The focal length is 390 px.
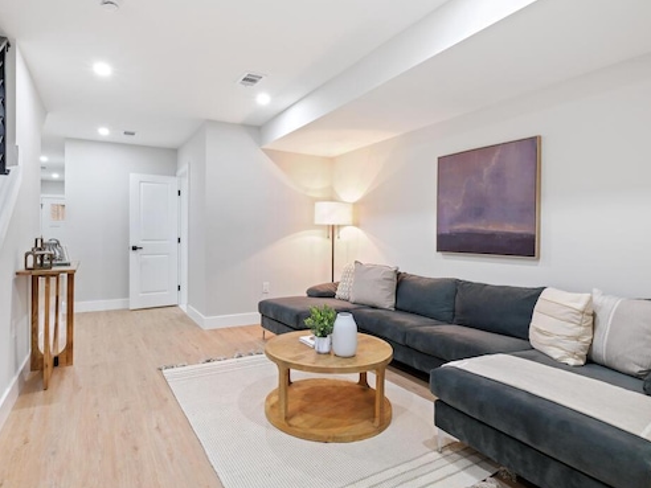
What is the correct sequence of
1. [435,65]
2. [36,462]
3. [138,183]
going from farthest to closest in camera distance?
1. [138,183]
2. [435,65]
3. [36,462]

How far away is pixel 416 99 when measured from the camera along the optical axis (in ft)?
10.6

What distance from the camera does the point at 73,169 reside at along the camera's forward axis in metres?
5.35

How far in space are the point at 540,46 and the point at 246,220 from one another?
3.46m

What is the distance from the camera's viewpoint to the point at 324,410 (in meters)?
2.54

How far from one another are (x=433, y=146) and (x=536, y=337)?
2.13 metres

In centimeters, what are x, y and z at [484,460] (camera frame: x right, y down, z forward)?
(81, 112, 213)

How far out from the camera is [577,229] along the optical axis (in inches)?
115

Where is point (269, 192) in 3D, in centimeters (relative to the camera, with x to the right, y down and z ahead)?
(-75, -68, 504)

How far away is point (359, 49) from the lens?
2.91m

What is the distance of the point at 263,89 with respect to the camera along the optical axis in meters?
3.67

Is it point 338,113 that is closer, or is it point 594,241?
point 594,241

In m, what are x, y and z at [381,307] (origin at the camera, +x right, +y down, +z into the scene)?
(0.53, 0.61, 3.85)

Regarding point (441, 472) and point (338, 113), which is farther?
point (338, 113)

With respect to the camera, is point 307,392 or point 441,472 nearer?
point 441,472

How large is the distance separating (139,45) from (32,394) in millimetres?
2668

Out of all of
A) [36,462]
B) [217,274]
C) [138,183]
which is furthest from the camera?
[138,183]

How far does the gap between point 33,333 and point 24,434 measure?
113 cm

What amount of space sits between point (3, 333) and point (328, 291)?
2.92 meters

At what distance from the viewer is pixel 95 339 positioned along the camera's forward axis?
4.11 meters

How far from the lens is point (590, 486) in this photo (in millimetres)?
1588

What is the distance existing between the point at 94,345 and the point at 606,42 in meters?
4.81

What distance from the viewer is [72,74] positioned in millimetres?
3204
